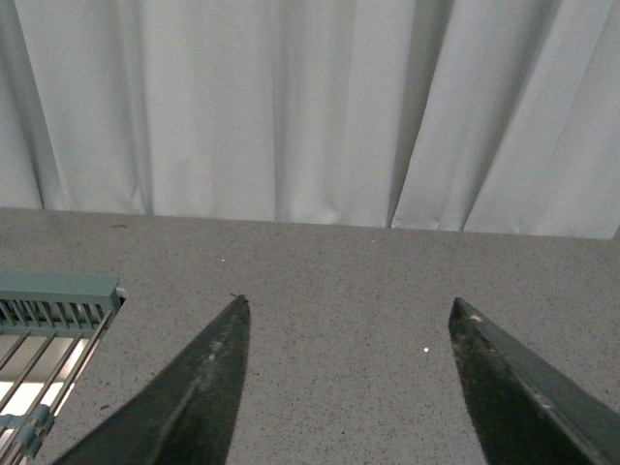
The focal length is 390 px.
Compare the depth of the spot at pixel (x=200, y=105) and the spot at pixel (x=237, y=446). Which is farther?
Answer:
The spot at pixel (x=200, y=105).
Need the farther of the spot at pixel (x=400, y=447) and the spot at pixel (x=195, y=126) from the camera.
Answer:
The spot at pixel (x=195, y=126).
Give me the depth of the spot at pixel (x=215, y=419). (Unit: centimeters)
Answer:
Around 7.6 centimetres.
How far does the spot at pixel (x=187, y=109) lie from the point of view of this shot? (Unit: centimeters)
Answer:
Around 54.2 centimetres.
Length of the straight line joining the spot at pixel (x=397, y=447) and the spot at pixel (x=237, y=446)? (Unit: centimeters)
Answer:
Around 14.5 centimetres.
Find the distance between the spot at pixel (x=397, y=447) and the camera. (Unit: centimeters)
Answer:
Around 35.1 centimetres.
What's the as-the-crow-flies distance from the spot at pixel (x=200, y=105) to the spot at pixel (x=187, y=109)? (Unit: centimeters)
Answer:
Around 2.0 centimetres.
